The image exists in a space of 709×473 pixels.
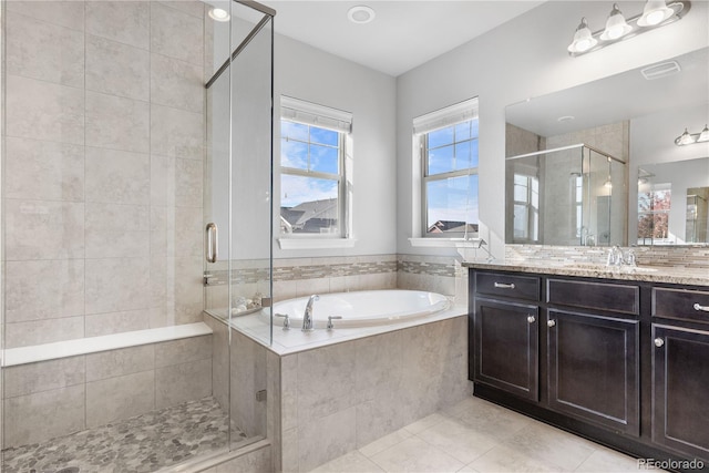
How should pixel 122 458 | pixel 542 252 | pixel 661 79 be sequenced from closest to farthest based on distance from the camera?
pixel 122 458 → pixel 661 79 → pixel 542 252

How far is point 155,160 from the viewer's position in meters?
2.32

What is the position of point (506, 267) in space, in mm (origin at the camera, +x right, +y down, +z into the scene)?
(941, 192, 2195)

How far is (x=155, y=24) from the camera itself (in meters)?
2.35

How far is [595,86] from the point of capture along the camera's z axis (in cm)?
225

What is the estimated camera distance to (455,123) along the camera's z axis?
3.13m

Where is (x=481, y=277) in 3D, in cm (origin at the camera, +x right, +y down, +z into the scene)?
(85, 27, 238)

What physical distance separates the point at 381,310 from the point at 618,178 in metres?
1.91

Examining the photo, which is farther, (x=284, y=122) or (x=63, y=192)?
(x=284, y=122)

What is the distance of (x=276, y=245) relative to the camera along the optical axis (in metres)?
2.86

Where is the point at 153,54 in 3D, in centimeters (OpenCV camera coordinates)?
(-132, -119, 233)

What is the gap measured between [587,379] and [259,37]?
2477mm

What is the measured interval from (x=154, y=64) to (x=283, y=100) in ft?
3.02

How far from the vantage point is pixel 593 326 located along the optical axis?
1.85 meters

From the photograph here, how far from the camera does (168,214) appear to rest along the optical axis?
7.72ft

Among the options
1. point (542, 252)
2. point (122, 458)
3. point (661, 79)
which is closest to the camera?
point (122, 458)

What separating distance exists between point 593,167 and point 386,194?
5.77ft

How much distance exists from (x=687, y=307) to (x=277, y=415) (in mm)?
1872

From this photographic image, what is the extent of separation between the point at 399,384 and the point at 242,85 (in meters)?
1.88

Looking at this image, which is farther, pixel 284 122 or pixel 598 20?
pixel 284 122

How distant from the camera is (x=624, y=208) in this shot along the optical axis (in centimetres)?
211

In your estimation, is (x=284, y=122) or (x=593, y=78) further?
(x=284, y=122)

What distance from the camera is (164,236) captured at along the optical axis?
234 cm
